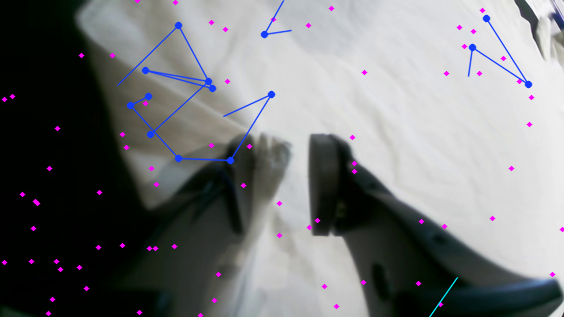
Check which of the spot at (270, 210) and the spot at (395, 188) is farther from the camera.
the spot at (395, 188)
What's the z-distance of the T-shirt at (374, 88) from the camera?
190 mm
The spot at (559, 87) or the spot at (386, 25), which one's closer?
the spot at (386, 25)
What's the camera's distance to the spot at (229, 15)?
148 mm
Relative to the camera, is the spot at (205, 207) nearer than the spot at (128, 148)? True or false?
true
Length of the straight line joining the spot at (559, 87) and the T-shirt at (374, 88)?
398 mm
